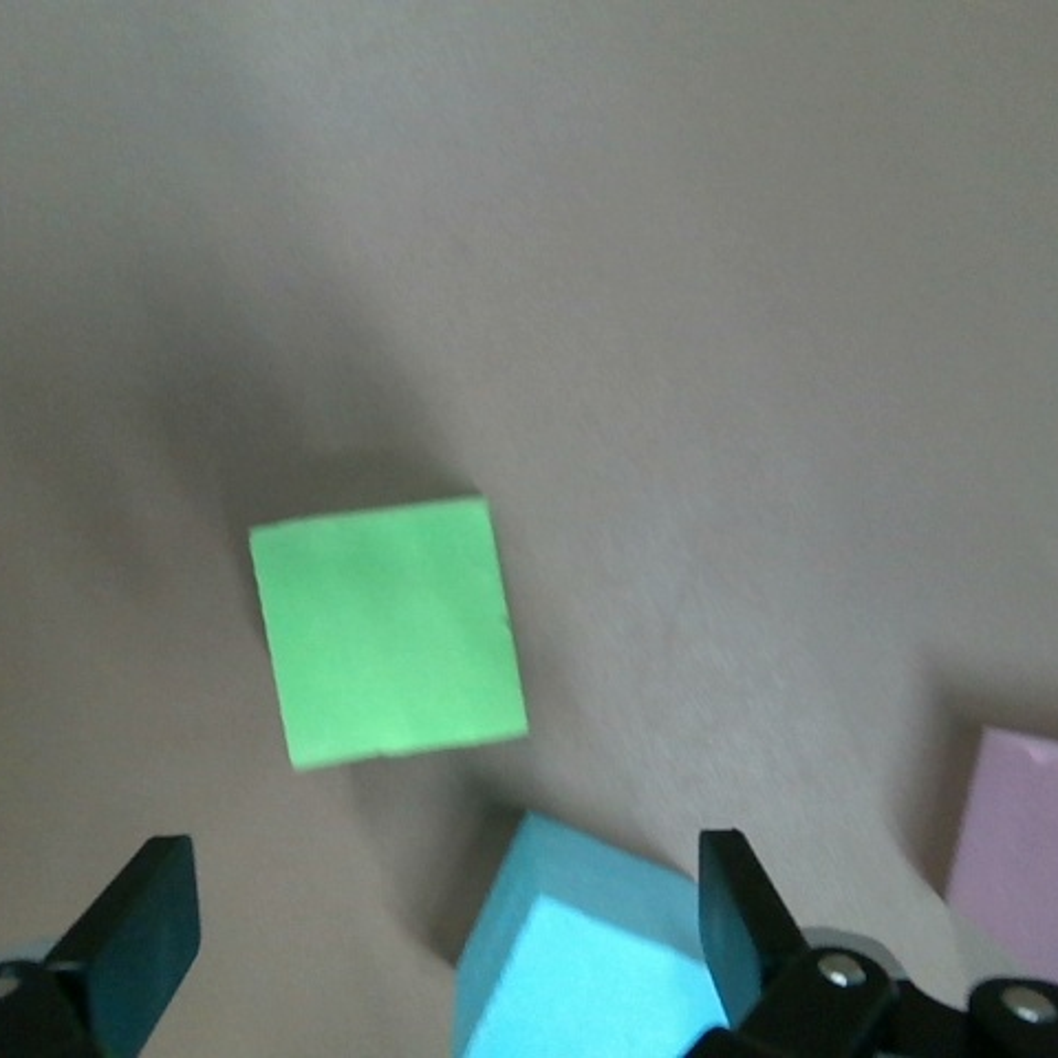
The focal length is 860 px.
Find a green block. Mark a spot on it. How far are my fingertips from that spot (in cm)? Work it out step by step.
Where the fingertips would meet: at (448, 843), depth ≈ 16.4 cm
Green block: at (391, 638), depth ≈ 20.8 cm
Ahead = object depth - fingertip depth = 20.8 - 16.4 = 4.4 cm
Right of the fingertips ≈ -1.7 cm
Down from the fingertips ≈ -3.4 cm
Distance = √(ahead² + right² + down²) = √(4.4² + (-1.7)² + (-3.4)²) = 5.8 cm
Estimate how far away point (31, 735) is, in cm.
26.6
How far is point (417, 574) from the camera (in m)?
0.208
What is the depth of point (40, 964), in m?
0.110
